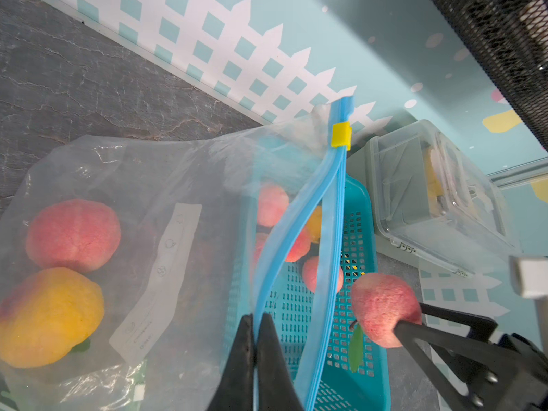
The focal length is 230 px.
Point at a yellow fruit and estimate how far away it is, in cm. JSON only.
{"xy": [50, 313], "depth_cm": 21.5}
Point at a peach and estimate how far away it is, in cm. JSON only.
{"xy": [73, 238], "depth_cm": 24.9}
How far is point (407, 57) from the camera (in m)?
0.40
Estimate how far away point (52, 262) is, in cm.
24.4
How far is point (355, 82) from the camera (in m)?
0.44
